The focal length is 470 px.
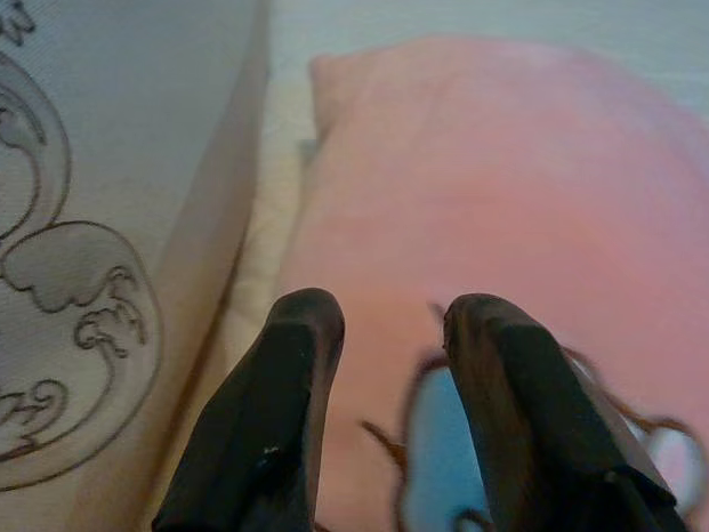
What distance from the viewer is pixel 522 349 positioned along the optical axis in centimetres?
7.2

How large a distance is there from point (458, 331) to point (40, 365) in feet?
0.374

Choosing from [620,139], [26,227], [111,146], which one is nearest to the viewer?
[26,227]

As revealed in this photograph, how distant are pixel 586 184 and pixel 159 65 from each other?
0.202 metres

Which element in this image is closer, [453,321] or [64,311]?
[453,321]

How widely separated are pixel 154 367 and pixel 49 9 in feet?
0.425

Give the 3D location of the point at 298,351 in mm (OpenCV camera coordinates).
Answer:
(-9, 13, 73)

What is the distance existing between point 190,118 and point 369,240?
12.2 cm

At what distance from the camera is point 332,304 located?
0.101 m

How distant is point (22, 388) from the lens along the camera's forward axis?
0.124 m

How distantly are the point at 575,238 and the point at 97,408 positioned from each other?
178mm

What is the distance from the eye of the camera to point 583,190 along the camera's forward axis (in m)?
0.197

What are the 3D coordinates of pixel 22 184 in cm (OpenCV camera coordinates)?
(-9.4, -2.3, 13.2)

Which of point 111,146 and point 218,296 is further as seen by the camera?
point 218,296

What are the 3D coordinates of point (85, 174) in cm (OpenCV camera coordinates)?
(-9.0, -3.1, 15.7)

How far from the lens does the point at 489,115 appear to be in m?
0.229

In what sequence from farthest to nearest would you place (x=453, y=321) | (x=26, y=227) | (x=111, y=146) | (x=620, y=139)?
(x=620, y=139) → (x=111, y=146) → (x=26, y=227) → (x=453, y=321)

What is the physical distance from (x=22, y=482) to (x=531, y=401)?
0.441 feet

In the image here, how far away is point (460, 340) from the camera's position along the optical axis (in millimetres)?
95

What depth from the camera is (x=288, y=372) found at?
0.223 ft

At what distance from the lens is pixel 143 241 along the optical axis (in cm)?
18.2

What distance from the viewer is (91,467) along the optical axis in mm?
145
